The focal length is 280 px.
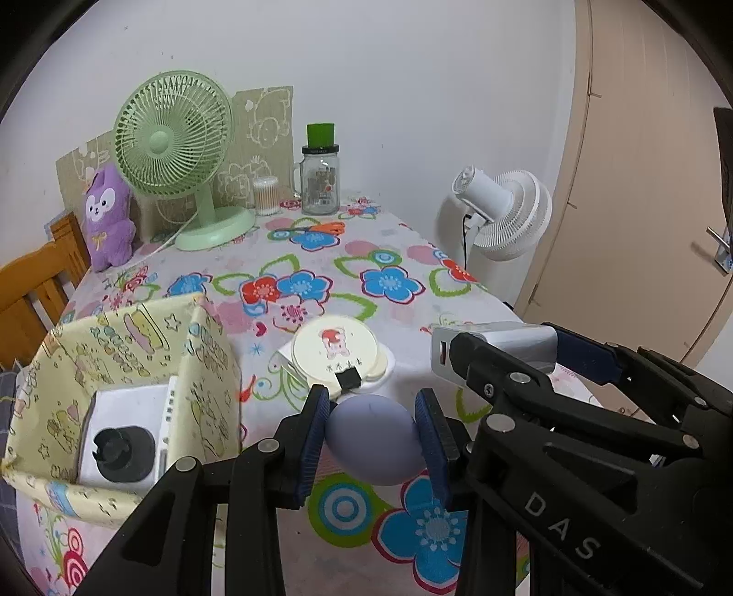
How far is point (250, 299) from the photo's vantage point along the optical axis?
0.322m

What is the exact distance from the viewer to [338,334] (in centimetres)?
24.0

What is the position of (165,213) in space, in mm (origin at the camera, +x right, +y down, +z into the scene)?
(-460, -241, 479)

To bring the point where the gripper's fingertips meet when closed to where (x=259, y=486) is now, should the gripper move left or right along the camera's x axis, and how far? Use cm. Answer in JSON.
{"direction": "left", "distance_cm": 2.7}

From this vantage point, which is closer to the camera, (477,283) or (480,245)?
(477,283)

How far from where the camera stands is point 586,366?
0.356 ft

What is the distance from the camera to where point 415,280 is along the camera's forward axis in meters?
0.368

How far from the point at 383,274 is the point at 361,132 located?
0.439 meters

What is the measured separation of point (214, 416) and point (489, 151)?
0.969 metres

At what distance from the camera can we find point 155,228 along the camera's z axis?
0.486m

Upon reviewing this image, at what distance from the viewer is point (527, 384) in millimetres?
73

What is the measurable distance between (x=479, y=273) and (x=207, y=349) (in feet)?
3.742

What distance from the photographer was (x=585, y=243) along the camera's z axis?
853 mm

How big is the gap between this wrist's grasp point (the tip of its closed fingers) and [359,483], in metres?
0.095

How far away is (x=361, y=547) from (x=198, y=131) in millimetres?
489

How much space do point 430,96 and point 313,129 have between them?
37.9 centimetres

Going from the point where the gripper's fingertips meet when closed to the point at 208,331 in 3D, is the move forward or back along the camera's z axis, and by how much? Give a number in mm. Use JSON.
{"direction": "forward", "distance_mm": 39}

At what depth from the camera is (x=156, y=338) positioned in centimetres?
17.8

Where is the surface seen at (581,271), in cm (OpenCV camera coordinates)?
(87.4, -20.2, 90.7)

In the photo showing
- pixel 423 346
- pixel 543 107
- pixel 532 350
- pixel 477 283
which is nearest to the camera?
pixel 532 350

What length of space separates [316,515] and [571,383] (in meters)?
0.281

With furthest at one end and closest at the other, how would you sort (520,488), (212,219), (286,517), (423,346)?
1. (212,219)
2. (423,346)
3. (286,517)
4. (520,488)

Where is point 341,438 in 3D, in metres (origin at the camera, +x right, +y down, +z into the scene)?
(-0.011, 0.045, 0.101)

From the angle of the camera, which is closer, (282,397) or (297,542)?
(297,542)

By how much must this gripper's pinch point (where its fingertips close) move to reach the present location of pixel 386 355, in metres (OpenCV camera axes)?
(0.016, -0.004, 0.119)

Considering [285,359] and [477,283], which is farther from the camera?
[477,283]

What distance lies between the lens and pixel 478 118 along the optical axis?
25.10 inches
